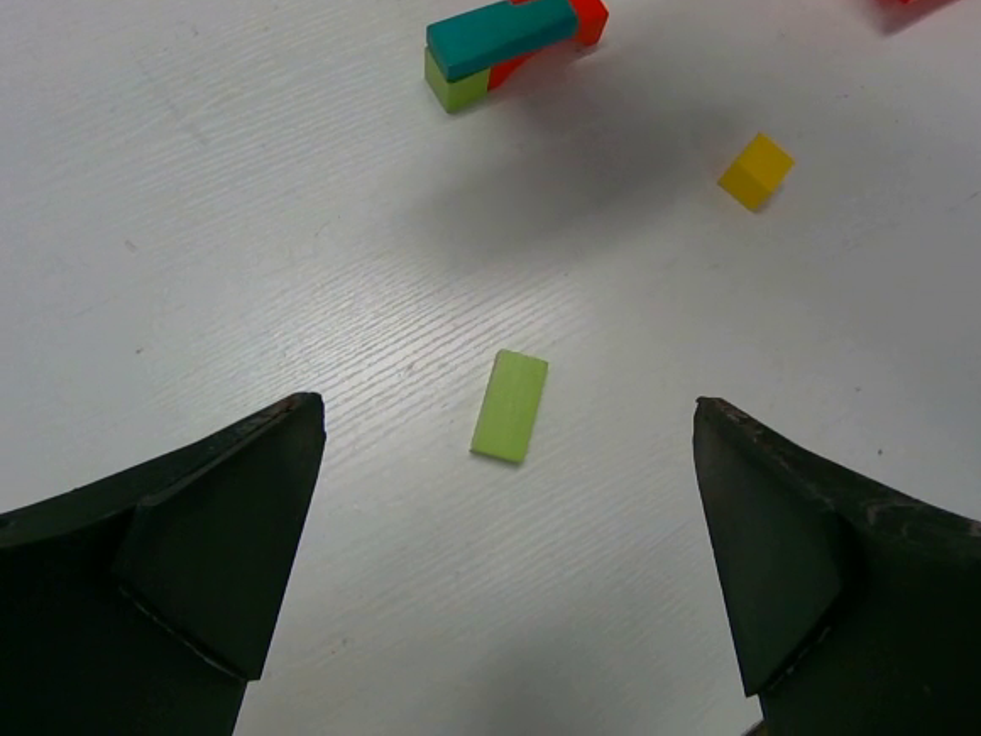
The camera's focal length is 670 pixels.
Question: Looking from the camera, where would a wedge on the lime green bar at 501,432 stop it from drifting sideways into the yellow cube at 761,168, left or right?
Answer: right

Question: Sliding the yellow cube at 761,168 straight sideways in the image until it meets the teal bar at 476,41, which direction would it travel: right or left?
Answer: left

